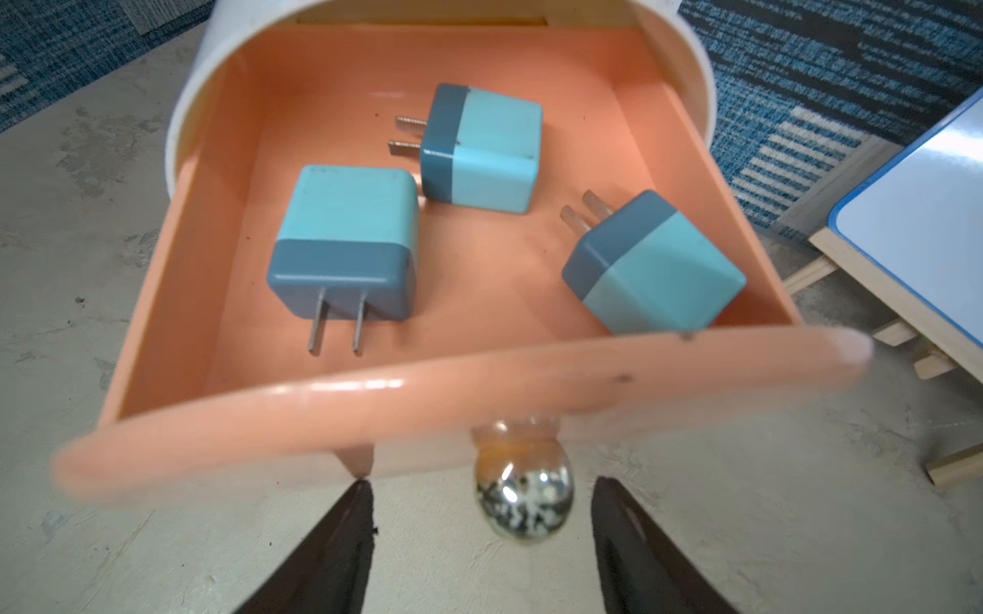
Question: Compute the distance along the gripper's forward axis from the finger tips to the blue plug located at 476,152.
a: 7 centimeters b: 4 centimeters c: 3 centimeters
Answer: a

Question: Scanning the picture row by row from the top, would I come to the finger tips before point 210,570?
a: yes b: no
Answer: a

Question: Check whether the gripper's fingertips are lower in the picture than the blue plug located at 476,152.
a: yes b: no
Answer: a

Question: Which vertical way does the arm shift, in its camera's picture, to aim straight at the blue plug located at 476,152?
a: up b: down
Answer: a

